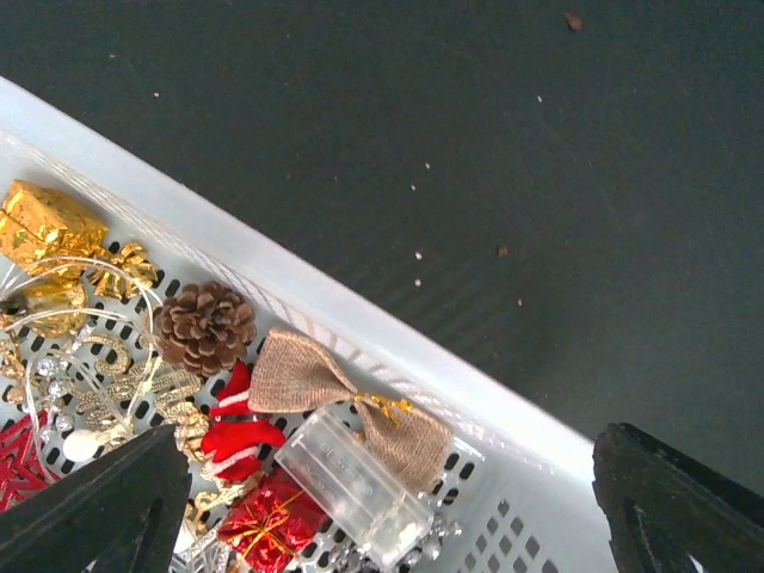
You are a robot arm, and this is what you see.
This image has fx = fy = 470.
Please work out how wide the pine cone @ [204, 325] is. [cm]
Around 4.2 centimeters
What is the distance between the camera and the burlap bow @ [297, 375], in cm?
Around 23.1 centimeters
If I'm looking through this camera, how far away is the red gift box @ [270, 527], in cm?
Around 20.3 centimeters
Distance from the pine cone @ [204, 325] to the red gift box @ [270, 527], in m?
Around 0.093 meters
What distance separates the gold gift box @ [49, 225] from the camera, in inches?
Around 8.3 inches
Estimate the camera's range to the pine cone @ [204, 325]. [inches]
Around 8.1 inches
